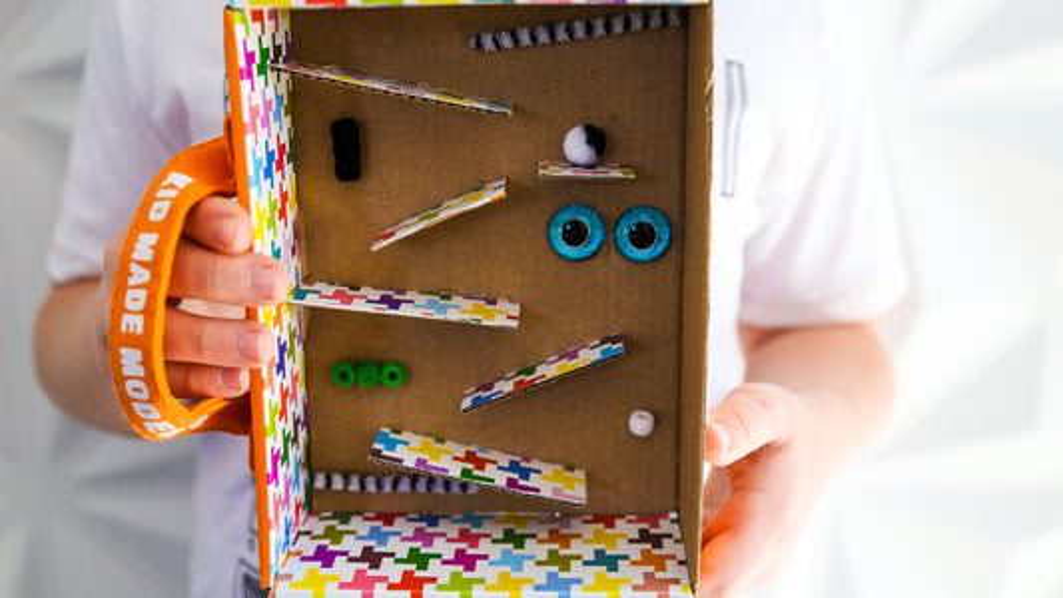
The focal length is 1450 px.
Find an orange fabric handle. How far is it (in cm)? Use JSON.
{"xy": [152, 292], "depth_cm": 55.7}
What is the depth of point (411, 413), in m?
0.652
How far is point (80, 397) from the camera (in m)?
0.794
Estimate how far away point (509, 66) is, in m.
0.618
